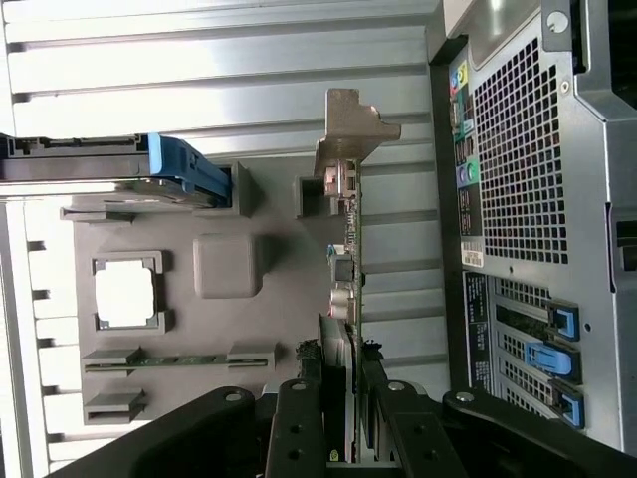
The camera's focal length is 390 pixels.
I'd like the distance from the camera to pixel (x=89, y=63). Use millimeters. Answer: 316 mm
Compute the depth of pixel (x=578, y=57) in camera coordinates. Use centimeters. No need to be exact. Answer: 17 cm
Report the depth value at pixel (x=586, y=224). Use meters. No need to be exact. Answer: 0.16 m
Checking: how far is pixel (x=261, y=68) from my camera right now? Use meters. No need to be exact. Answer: 0.32 m
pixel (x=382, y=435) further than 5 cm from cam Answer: Yep
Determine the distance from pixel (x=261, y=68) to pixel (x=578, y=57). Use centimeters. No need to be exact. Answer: 23 cm
